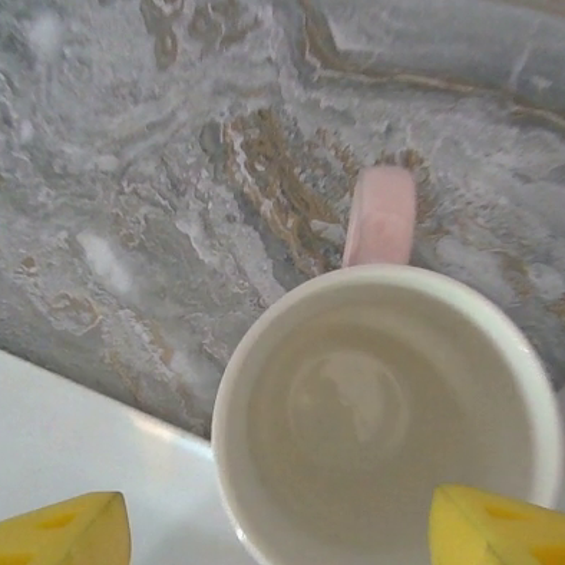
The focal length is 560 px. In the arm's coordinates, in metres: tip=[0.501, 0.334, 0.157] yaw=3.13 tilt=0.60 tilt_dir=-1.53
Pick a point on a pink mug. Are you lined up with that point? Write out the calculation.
Pink mug: pixel (386, 419)
Going straight down, the gripper lands at: (291, 445)
Error right in the picture ~ 0.039 m
Error up in the picture ~ 0.009 m
Picture right, in the arm's axes = (cos(yaw), sin(yaw)) = (cos(3.13), sin(3.13)) = (-1.000, 0.012)
Picture up, in the arm's axes = (-sin(yaw), cos(yaw)) = (-0.012, -1.000)
Move = error right * picture right + error up * picture up = 0.039 * (-1.000, 0.012) + 0.009 * (-0.012, -1.000) = (-0.039, -0.009) m
Target = tip + move = (0.501, 0.334) + (-0.039, -0.009) = (0.462, 0.325) m
Length of the move = sqrt((-0.039)**2 + (-0.009)**2) = 0.040 m
Lined up (within 0.02 m)? 0.040 >= 0.02, so no
